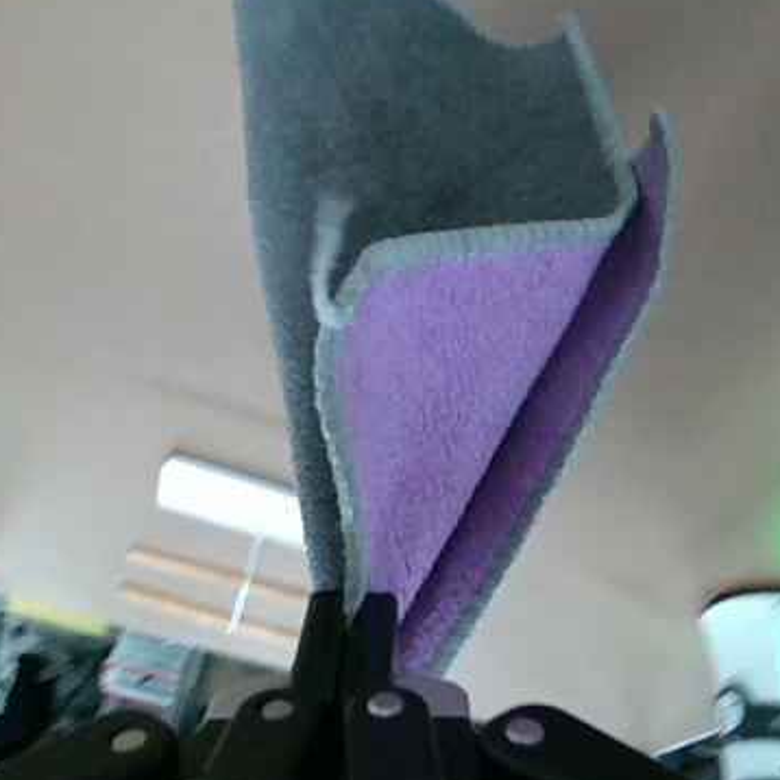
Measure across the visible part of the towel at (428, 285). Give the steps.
Physical size ~ 9.0 cm
Edge pixels: (266, 298), (659, 268)
Size in the image = sqrt((659 - 266)**2 + (298 - 268)**2) = 394 px
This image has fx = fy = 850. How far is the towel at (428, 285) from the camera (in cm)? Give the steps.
Distance = focal length * physical size / size in the image = 850 * 9.0 / 394 = 19.4 cm
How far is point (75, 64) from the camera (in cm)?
51.5
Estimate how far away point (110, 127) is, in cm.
54.6
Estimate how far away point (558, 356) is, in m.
0.193
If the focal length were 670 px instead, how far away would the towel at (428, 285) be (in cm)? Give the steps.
Distance = focal length * physical size / size in the image = 670 * 9.0 / 394 = 15.3 cm
